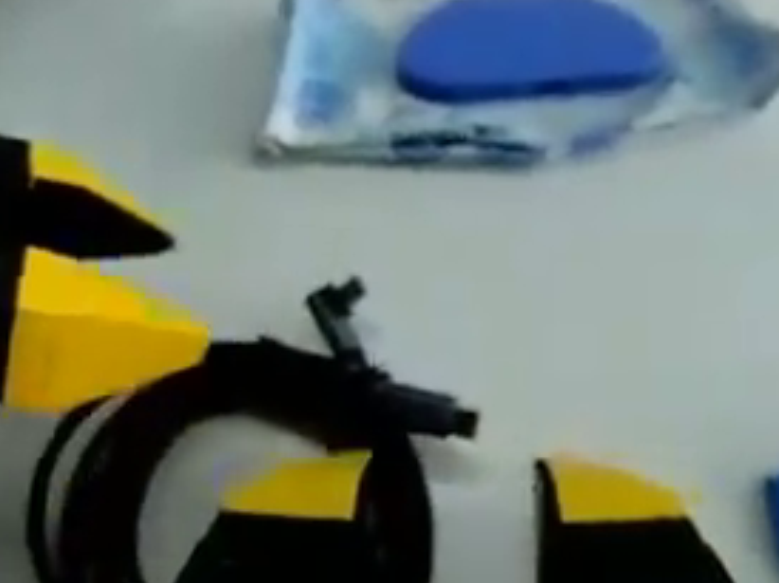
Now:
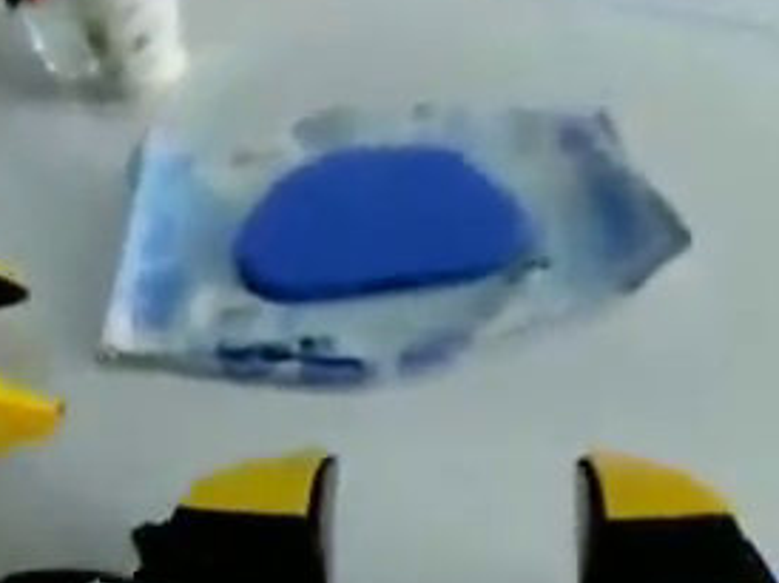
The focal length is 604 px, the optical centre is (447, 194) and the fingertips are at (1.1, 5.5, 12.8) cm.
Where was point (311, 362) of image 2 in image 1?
[484, 146]
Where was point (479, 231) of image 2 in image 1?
[625, 51]
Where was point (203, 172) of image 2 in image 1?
[354, 3]
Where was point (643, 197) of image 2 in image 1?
[765, 34]
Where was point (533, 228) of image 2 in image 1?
[671, 53]
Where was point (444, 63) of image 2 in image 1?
out of view
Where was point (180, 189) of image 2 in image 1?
[334, 16]
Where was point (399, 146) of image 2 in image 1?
out of view
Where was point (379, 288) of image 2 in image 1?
[539, 91]
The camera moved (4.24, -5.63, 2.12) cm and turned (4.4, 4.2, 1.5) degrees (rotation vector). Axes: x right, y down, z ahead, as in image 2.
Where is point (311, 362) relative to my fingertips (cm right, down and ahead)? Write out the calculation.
Same point in image 1: (484, 146)
Lens distortion: small
Without the rotation = (484, 146) rotated by (-4.4, -4.2, -1.5) degrees = (439, 192)
Shift in y = 192 - 362 = -170 px
Pixels from centre = 192 - 194 = -2 px
Depth = (focal length * move down - pixels from centre * move ahead) / shift = (604 * (-5.63) - (-2) * 2.12) / (-170) = (-3400.52 - (-4.24)) / (-170) = -3396.28 / (-170) = 20.0 cm
Right of the camera ~ -4.7 cm
Down from the camera ~ 5.8 cm
Offset = (right, down, depth) - fingertips = (-4.7, 5.8, 20.0) - (1.1, 5.5, 12.8) = (-5.8, 0.3, 7.2) cm
Between the fingers? no
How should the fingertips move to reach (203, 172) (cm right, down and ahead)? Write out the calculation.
Same point in image 1: (354, 3)
Lens distortion: small
Without the rotation = (354, 3) rotated by (-4.4, -4.2, -1.5) degrees = (306, 54)
Shift in y = 54 - 172 = -118 px
Pixels from centre = 54 - 194 = -140 px
Depth = (focal length * move down - pixels from centre * move ahead) / shift = (604 * (-5.63) - (-140) * 2.12) / (-118) = (-3400.52 - (-296.8)) / (-118) = -3103.72 / (-118) = 26.3 cm
Right of the camera ~ -11.3 cm
Down from the camera ~ -1.0 cm
Offset = (right, down, depth) - fingertips = (-11.3, -1.0, 26.3) - (1.1, 5.5, 12.8) = (-12.4, -6.5, 13.5) cm
Between the fingers? no
